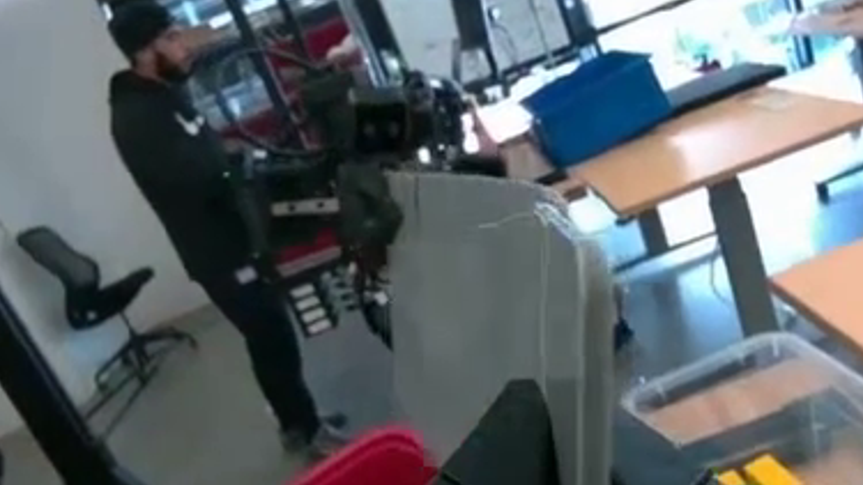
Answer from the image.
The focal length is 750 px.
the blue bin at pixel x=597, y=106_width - 0.30 m
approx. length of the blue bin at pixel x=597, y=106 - 0.44 m
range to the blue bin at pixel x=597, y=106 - 2.49 m
